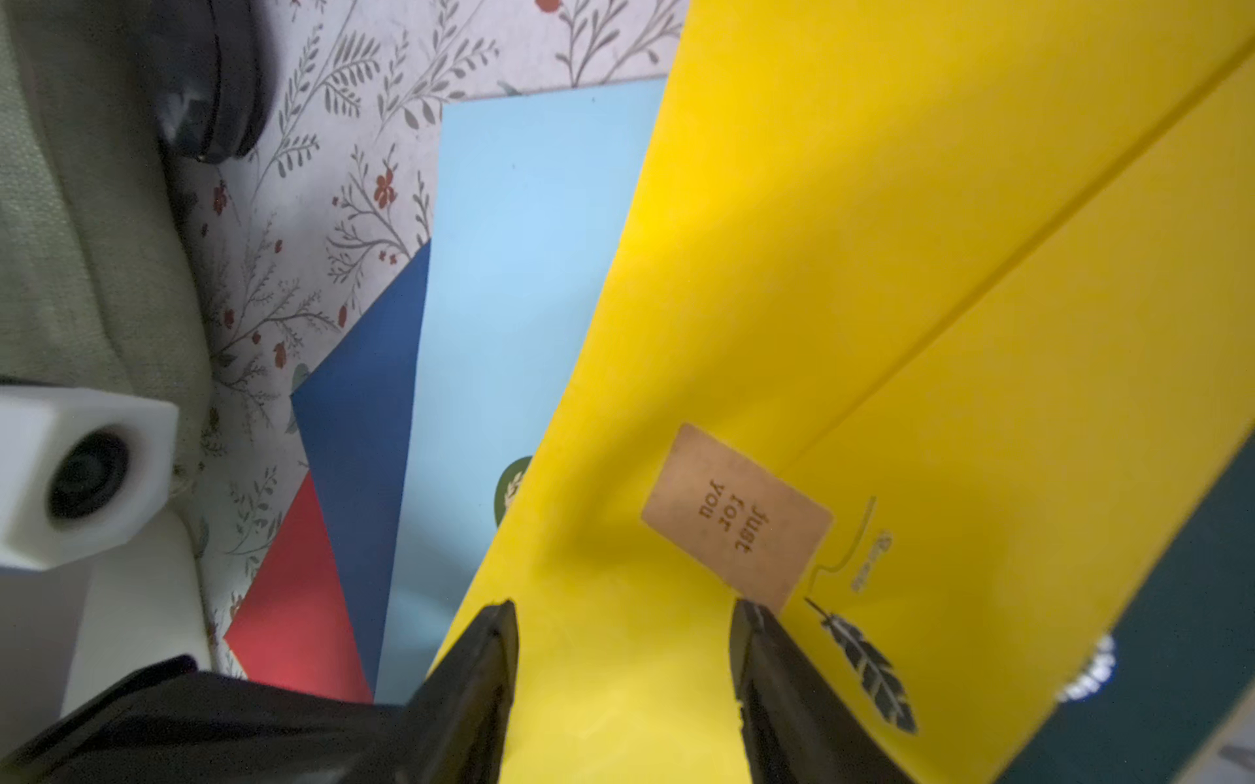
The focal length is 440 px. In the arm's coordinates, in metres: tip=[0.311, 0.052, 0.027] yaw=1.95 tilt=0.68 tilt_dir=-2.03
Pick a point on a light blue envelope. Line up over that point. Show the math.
Light blue envelope: pixel (542, 159)
Going straight down, the gripper lands at: (656, 603)
Gap right in the picture ≈ -0.037 m
Gap up in the picture ≈ 0.113 m
Picture right, in the arm's axes = (cos(yaw), sin(yaw)) = (cos(1.95), sin(1.95)) = (-0.370, 0.929)
Picture up, in the arm's axes = (-sin(yaw), cos(yaw)) = (-0.929, -0.370)
Move = gap right × picture right + gap up × picture up = -0.037 × (-0.370, 0.929) + 0.113 × (-0.929, -0.370) = (-0.091, -0.076) m
Goal = tip + move = (0.311, 0.052) + (-0.091, -0.076) = (0.220, -0.024) m
Distance to move = √((-0.091)² + (-0.076)²) = 0.119 m
Lined up before the move (within 0.02 m)? 0.119 ≥ 0.02, so no
